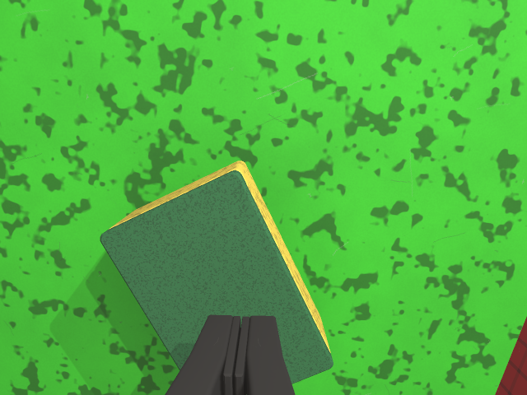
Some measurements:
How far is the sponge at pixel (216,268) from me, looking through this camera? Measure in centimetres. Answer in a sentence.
It's 14.3 centimetres away.

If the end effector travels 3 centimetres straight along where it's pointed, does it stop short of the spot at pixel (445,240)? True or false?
true

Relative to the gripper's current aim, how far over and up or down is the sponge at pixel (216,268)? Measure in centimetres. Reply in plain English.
Needs 1.2 centimetres to the left and 1.1 centimetres up to point at the sponge at pixel (216,268).

